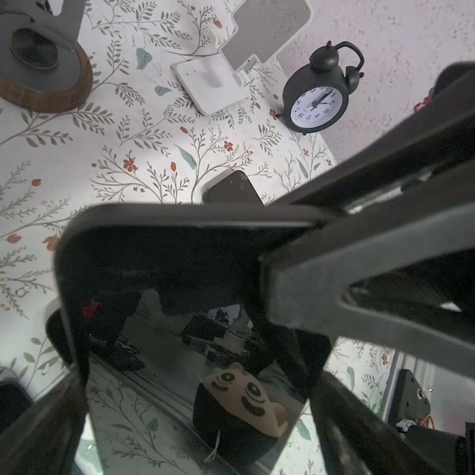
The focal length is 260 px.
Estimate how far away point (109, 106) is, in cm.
26.0
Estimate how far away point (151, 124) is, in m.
0.281
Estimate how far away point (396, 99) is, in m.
0.437
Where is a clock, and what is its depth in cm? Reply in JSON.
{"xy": [318, 90], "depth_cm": 36.9}
